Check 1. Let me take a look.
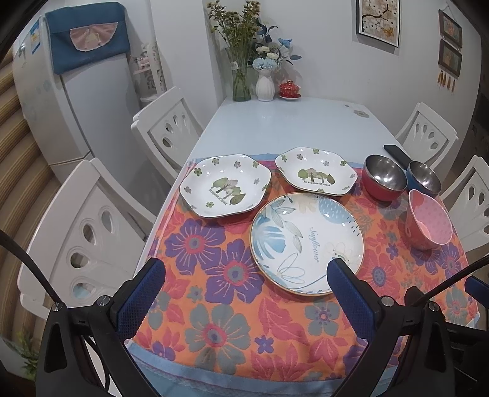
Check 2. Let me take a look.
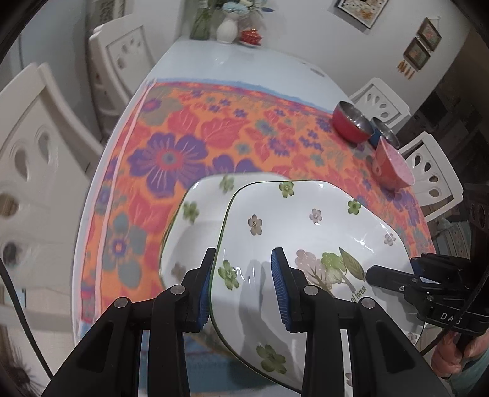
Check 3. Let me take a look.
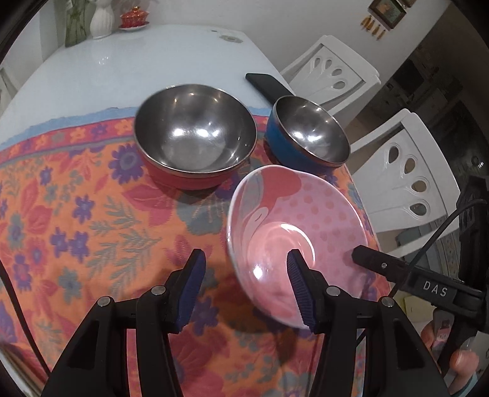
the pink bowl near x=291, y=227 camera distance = 8.4 inches
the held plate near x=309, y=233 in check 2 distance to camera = 6.5 inches
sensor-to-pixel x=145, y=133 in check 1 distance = 18.7 inches
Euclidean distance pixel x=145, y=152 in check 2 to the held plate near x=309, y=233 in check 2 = 9.1 inches
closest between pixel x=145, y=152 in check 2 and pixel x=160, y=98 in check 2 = Pixel x=145, y=152 in check 2
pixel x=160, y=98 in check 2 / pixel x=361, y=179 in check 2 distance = 17.4 inches
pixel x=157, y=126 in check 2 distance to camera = 10.8 inches
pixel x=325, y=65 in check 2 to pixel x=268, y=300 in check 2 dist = 49.1 inches
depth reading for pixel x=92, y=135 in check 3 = 7.4 inches
